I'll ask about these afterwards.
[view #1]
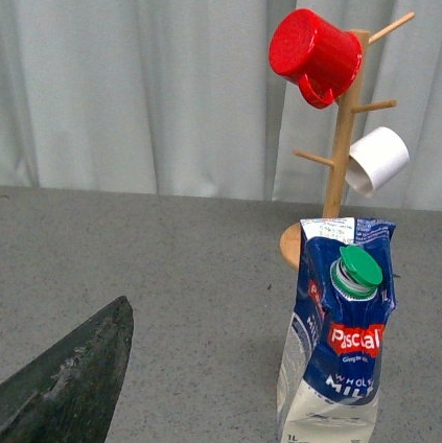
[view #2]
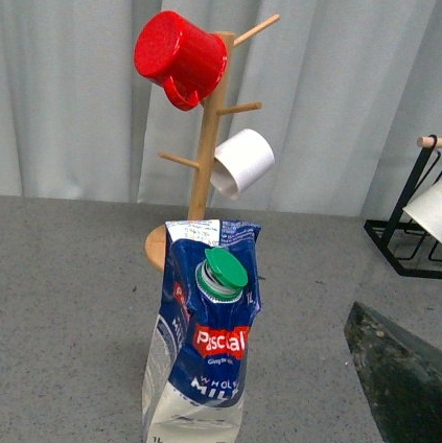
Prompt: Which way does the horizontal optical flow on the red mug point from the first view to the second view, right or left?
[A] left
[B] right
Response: A

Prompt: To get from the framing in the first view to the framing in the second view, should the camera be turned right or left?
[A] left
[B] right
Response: B

